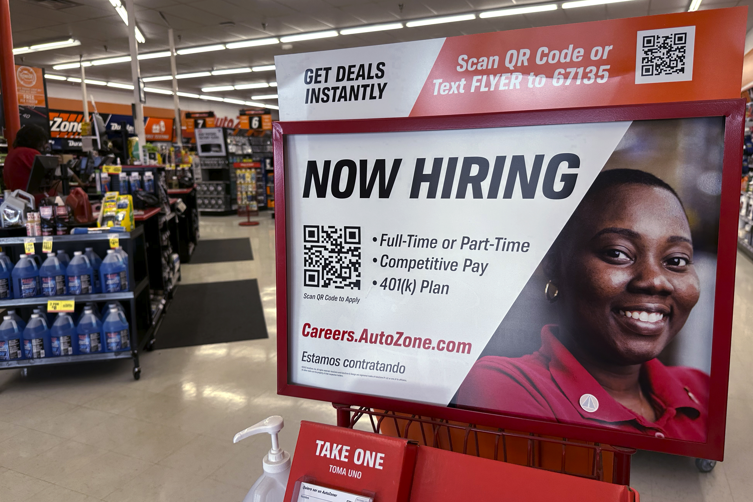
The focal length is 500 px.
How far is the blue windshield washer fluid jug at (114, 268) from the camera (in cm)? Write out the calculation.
Edges: (111, 249), (115, 292)
Real size ≈ 29.5 cm
Size in pixels = sqrt((115 - 111)^2 + (292 - 249)^2) = 43 px
Distance = focal length * real size / size in pixels = 500 * 29.5 / 43 = 343.0 cm
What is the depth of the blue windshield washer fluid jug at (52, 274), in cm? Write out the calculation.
Edges: (50, 252), (53, 295)
Real size ≈ 28.8 cm
Size in pixels = sqrt((53 - 50)^2 + (295 - 252)^2) = 43 px
Distance = focal length * real size / size in pixels = 500 * 28.8 / 43 = 334.9 cm
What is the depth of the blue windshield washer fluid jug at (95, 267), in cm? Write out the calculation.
Edges: (90, 247), (100, 292)
Real size ≈ 32.0 cm
Size in pixels = sqrt((100 - 90)^2 + (292 - 247)^2) = 46 px
Distance = focal length * real size / size in pixels = 500 * 32.0 / 46 = 347.8 cm
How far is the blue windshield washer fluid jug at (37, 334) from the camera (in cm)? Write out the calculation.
Edges: (34, 310), (38, 358)
Real size ≈ 31.9 cm
Size in pixels = sqrt((38 - 34)^2 + (358 - 310)^2) = 48 px
Distance = focal length * real size / size in pixels = 500 * 31.9 / 48 = 332.3 cm
